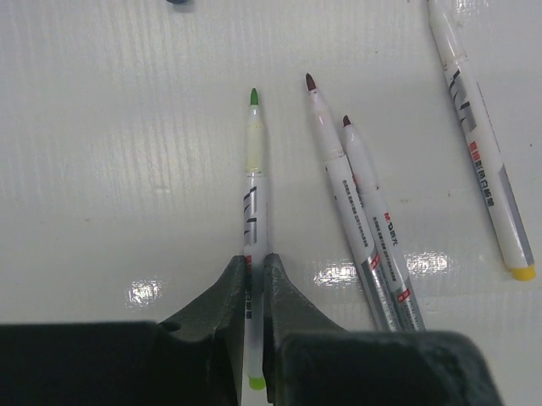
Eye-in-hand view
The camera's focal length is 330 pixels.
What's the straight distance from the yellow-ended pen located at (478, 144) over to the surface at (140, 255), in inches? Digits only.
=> 6.1
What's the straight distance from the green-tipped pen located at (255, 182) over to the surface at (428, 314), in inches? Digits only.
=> 4.1
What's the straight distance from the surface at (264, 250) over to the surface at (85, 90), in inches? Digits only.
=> 3.9
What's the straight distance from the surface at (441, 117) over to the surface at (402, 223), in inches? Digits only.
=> 1.9
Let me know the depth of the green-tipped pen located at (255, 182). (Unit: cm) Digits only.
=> 13.6
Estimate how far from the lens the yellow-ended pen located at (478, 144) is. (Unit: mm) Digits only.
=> 135
